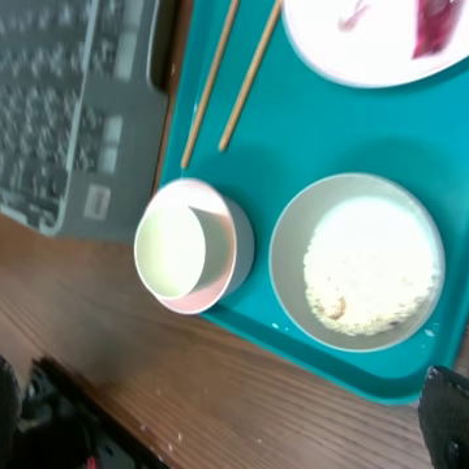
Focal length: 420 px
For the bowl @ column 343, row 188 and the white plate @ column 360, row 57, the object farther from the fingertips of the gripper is the white plate.
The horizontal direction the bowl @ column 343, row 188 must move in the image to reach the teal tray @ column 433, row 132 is right.
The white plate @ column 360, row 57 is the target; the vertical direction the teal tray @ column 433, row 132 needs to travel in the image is up.
